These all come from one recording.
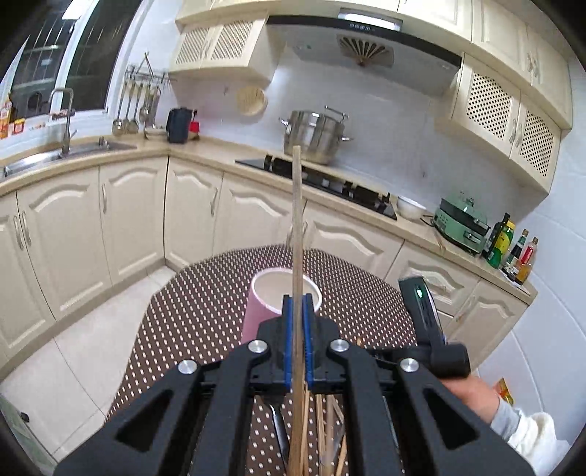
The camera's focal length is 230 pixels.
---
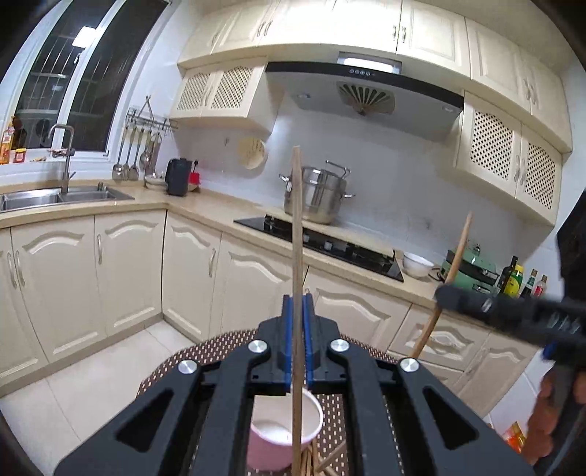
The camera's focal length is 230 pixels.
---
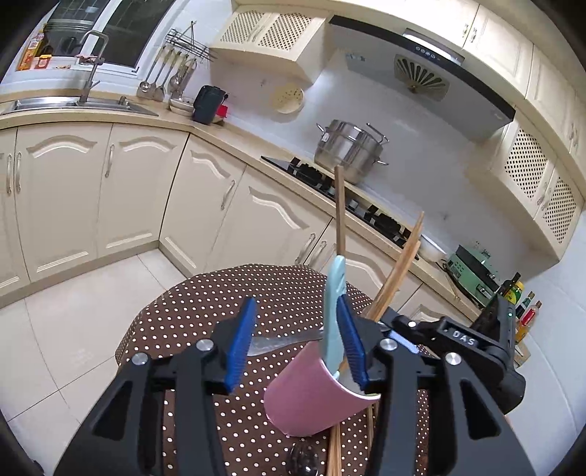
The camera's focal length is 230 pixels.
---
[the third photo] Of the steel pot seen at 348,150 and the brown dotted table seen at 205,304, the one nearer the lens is the brown dotted table.
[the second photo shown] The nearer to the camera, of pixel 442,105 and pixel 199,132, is pixel 442,105.
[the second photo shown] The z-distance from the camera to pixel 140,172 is 125.2 centimeters.
